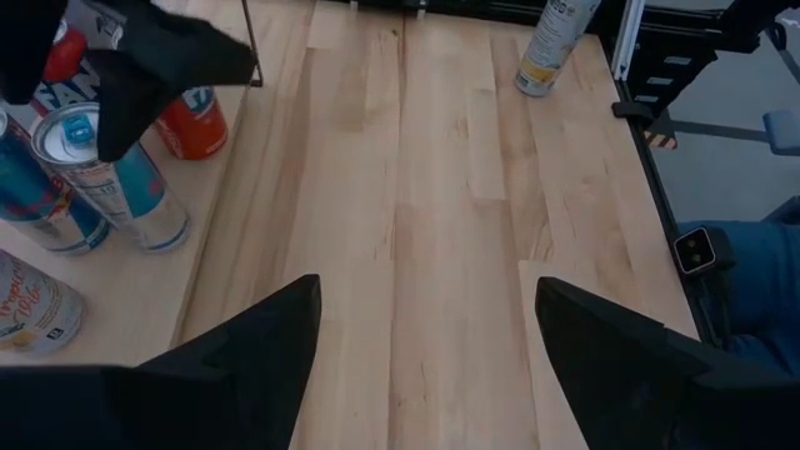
[request] If an object at the centre and the silver lid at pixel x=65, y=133 were listed from right to left, would the silver lid be listed before or after the centre object?
[reply] after
[request] To bring the silver lid and the gripper together by moving only the gripper, which way should it go in the camera view: left or right?
[reply] left
